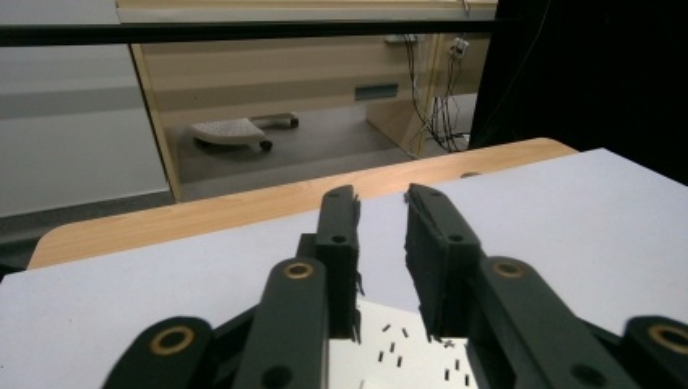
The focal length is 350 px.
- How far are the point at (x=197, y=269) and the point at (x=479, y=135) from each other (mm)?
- 1518 mm
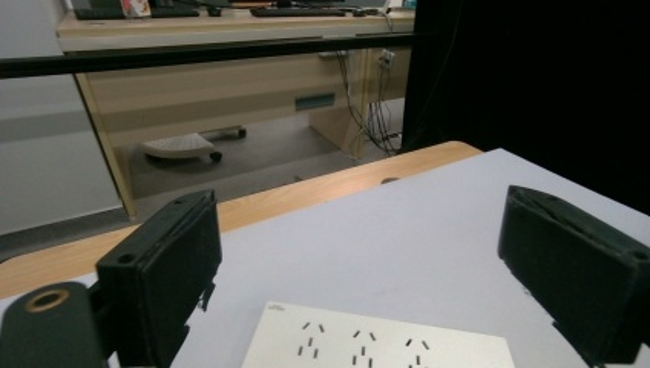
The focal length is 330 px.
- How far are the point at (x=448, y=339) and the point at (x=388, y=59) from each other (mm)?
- 1663 mm
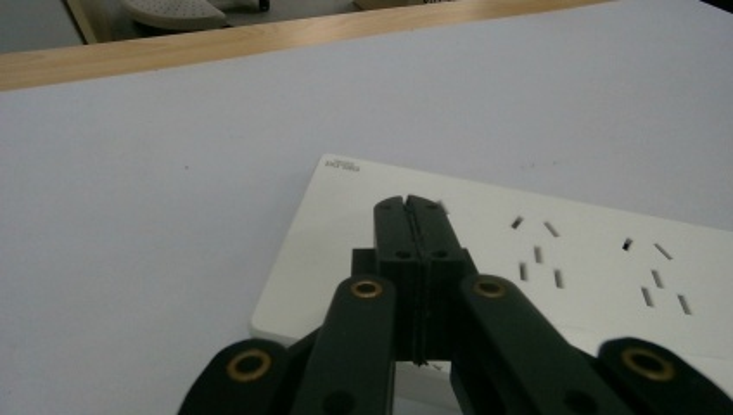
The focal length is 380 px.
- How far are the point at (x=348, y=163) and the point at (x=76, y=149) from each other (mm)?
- 142 mm
